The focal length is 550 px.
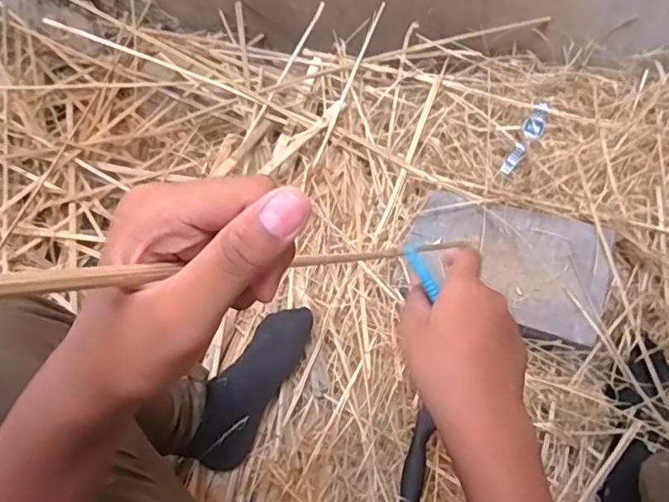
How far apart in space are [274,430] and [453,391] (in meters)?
0.501

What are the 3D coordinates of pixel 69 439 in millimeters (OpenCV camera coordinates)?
(-119, 85, 249)

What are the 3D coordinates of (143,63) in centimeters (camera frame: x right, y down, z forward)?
(-41.0, -40.3, 119.2)

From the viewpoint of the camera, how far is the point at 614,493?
69.4 cm

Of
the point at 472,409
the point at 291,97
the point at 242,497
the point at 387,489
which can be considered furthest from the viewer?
the point at 291,97

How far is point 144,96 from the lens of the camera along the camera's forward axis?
1.131m

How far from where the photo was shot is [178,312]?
0.656ft

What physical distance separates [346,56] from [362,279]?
0.496m

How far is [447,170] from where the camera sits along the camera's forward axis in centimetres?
92.6

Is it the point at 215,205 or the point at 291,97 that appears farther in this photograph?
the point at 291,97

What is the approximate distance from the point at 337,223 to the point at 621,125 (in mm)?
462

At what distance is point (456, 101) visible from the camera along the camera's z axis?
37.24 inches

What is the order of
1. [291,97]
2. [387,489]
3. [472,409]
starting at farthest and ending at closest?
[291,97], [387,489], [472,409]

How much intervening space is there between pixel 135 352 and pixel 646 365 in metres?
0.693

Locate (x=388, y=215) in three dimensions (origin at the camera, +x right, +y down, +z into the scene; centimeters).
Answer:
(8.8, -5.7, 89.7)

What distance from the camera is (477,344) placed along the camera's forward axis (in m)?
0.363

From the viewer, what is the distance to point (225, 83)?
1116 mm

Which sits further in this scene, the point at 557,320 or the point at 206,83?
the point at 206,83

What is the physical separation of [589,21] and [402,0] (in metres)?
0.318

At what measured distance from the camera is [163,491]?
16.74 inches

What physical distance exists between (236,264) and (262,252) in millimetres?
11

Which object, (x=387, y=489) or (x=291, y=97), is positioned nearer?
(x=387, y=489)

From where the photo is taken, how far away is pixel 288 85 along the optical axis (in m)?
1.088
